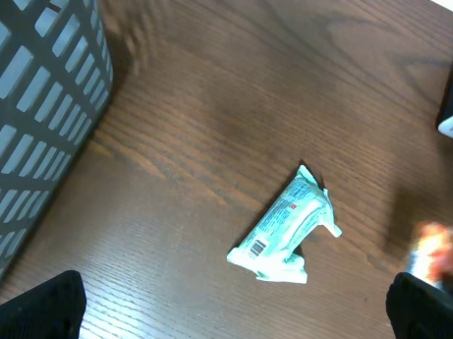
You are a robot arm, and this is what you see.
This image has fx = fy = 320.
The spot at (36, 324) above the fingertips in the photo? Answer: No.
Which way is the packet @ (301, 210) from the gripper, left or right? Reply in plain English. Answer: In the photo, the packet @ (301, 210) is found to the right of the gripper.
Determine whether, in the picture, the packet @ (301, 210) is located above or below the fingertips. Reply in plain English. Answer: In the picture, the packet @ (301, 210) is above the fingertips.
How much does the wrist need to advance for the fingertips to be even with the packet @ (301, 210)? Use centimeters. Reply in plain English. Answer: To be level with the packet @ (301, 210), the gripper must still advance 19.8 cm.
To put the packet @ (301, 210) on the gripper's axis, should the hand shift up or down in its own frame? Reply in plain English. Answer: For pointing at the packet @ (301, 210), the required vertical shift in the gripper's own frame is down.
